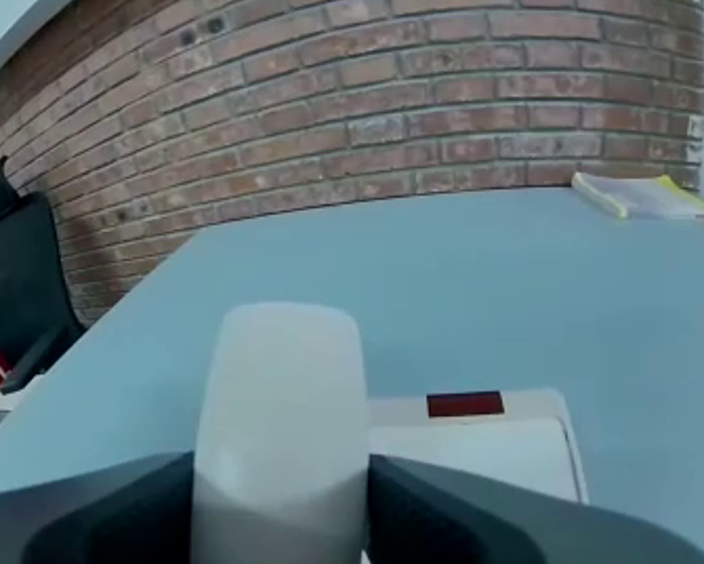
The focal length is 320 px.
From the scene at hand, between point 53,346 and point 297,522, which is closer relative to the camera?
point 297,522

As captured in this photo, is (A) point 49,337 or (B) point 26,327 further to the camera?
(B) point 26,327

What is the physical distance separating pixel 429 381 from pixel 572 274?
0.246 metres

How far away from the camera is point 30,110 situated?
1.939 ft

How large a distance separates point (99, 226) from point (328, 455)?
3.501 feet

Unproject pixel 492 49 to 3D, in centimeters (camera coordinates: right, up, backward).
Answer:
(27.6, 43.1, -51.9)

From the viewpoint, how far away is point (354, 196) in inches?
27.44

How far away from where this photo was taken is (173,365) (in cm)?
30.9

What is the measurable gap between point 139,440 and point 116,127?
0.794 meters

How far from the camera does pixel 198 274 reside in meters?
0.506

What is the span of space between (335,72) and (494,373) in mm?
592

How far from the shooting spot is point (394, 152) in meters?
0.641

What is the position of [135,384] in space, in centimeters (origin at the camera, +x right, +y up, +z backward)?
(-23.5, -11.2, -28.5)

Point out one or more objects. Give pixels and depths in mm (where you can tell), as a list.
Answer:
- table (671, 280)
- white handset (282, 409): 81 mm
- red label (467, 405)

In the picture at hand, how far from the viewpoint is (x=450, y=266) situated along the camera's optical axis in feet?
1.364

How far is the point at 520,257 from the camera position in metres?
0.410

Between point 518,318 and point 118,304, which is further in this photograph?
point 118,304

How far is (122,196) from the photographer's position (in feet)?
2.397
